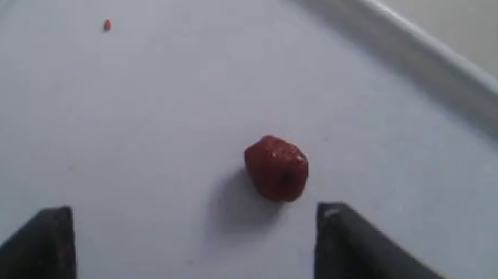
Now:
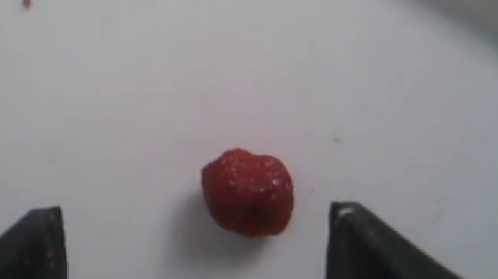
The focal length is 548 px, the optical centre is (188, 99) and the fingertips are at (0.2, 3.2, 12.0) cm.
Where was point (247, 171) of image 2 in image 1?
[279, 150]
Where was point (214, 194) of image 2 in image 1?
[255, 168]
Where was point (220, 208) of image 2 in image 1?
[259, 178]
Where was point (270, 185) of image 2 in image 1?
[296, 160]
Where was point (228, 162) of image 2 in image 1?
[266, 144]
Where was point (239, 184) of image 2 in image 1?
[274, 159]
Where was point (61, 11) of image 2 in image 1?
[134, 35]
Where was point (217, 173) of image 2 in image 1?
[257, 152]
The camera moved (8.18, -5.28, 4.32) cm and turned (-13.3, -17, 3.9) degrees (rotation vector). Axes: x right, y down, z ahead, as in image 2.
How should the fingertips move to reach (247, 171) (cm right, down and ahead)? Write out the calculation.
Same point in image 1: (279, 150)
Lens distortion: small
Without the rotation = (279, 150) rotated by (13.3, 17, -3.9) degrees = (461, 7)
Parallax in x = 461 - 247 = 214 px
Pixels from centre = 461 - 188 = 273 px
Depth = (focal length * move right - pixels from centre * move ahead) / parallax = (548 * 8.18 - 273 * 4.32) / 214 = (4482.64 - 1179.36) / 214 = 3303.28 / 214 = 15.4 cm
Right of the camera = (x - centre x) * depth / focal length = (247 - 188) * 15.4 / 548 = 1.7 cm
Down from the camera = (y - centre y) * depth / focal length = (171 - 99) * 15.4 / 548 = 2.0 cm
Offset = (right, down, depth) - fingertips = (1.7, 2.0, 15.4) - (0.2, 3.2, 12.0) = (1.5, -1.2, 3.4) cm
Is that point where the fingertips would close? no
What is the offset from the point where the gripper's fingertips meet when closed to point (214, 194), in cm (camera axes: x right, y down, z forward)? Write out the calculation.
Same point in image 1: (255, 168)
Lens distortion: small
Without the rotation = (255, 168) rotated by (13.3, 17, -3.9) degrees = (433, 29)
Parallax in x = 433 - 214 = 219 px
Pixels from centre = 433 - 188 = 245 px
Depth = (focal length * move right - pixels from centre * move ahead) / parallax = (548 * 8.18 - 245 * 4.32) / 219 = (4482.64 - 1058.4) / 219 = 3424.24 / 219 = 15.6 cm
Right of the camera = (x - centre x) * depth / focal length = (214 - 188) * 15.6 / 548 = 0.7 cm
Down from the camera = (y - centre y) * depth / focal length = (194 - 99) * 15.6 / 548 = 2.7 cm
Offset = (right, down, depth) - fingertips = (0.7, 2.7, 15.6) - (0.2, 3.2, 12.0) = (0.5, -0.5, 3.6) cm
Is that point where the fingertips would close? no
